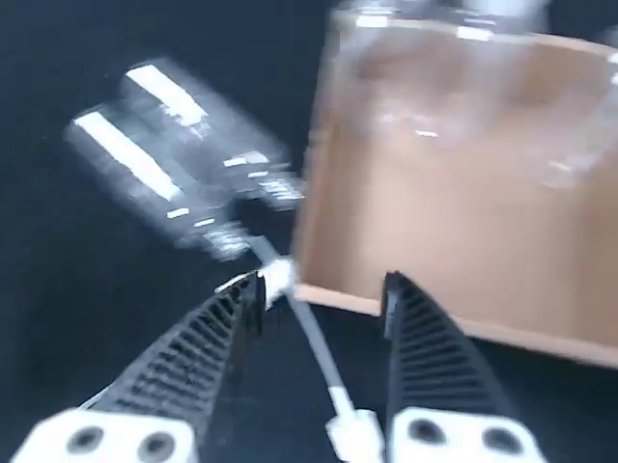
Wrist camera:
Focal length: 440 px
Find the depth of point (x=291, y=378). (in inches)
9.6

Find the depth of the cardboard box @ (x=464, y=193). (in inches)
10.0

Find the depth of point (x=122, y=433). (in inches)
3.0

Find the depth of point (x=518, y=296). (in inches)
9.5

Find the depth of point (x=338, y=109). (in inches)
9.9

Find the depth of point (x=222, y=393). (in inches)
3.6

